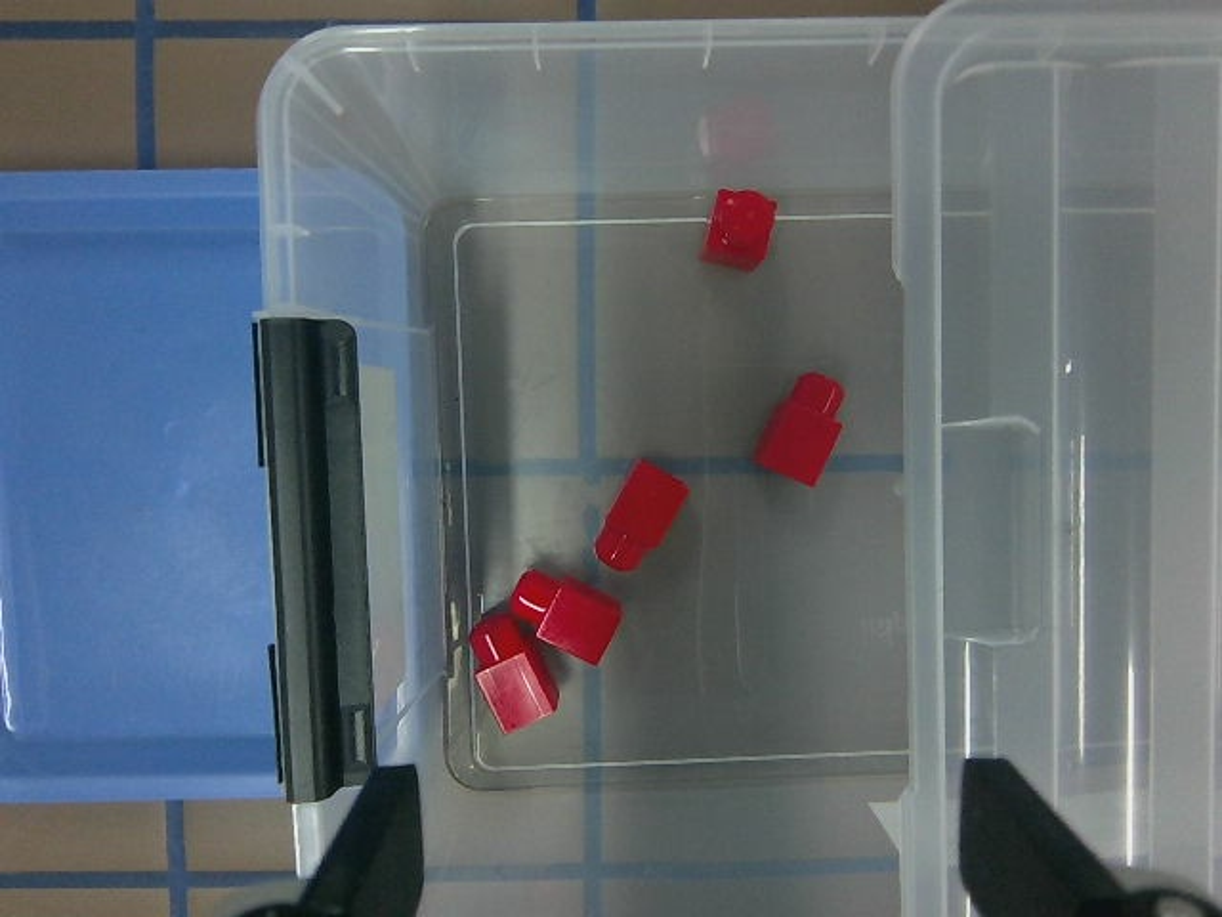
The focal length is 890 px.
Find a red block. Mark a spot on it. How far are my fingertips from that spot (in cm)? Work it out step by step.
Where the fingertips would meet: pixel (684, 779), depth ≈ 16.0 cm
Red block: pixel (652, 497), depth ≈ 46.1 cm
Ahead = object depth - fingertip depth = 46.1 - 16.0 = 30.1 cm
Right of the fingertips ≈ 0.6 cm
Down from the fingertips ≈ -3.9 cm
Distance = sqrt(ahead^2 + right^2 + down^2) = sqrt(30.1^2 + 0.6^2 + (-3.9)^2) = 30.4 cm
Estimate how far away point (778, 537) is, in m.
0.50
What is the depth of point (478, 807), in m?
0.51
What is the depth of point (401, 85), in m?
0.34
